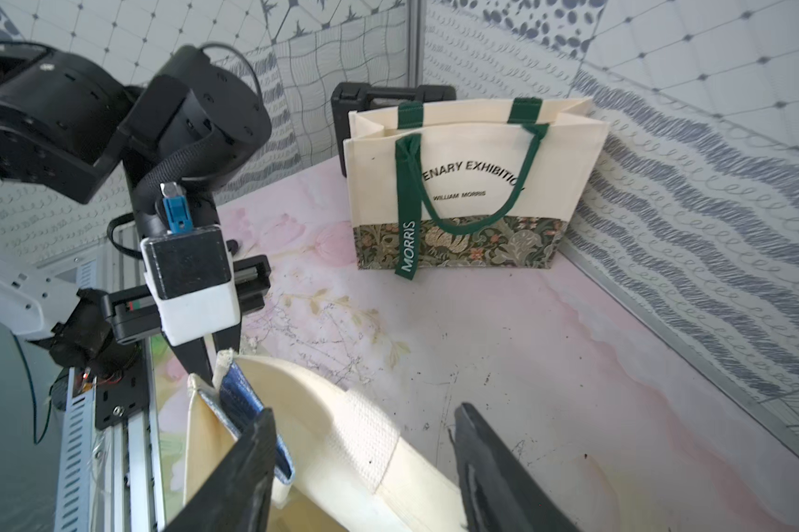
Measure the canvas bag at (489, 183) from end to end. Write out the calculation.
Real size: about 33.7 cm
Endpoints: (349, 195), (589, 175)
Apparent size = sqrt((589 - 349)^2 + (195 - 175)^2) = 241 px
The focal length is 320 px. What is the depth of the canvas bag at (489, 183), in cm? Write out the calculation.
Depth = focal length * real size / apparent size = 320 * 33.7 / 241 = 44.7 cm
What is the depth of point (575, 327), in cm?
48.7
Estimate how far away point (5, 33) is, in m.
0.445
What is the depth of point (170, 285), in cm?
13.6
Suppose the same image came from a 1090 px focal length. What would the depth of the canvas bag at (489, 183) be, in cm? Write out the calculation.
Depth = focal length * real size / apparent size = 1090 * 33.7 / 241 = 152.4 cm
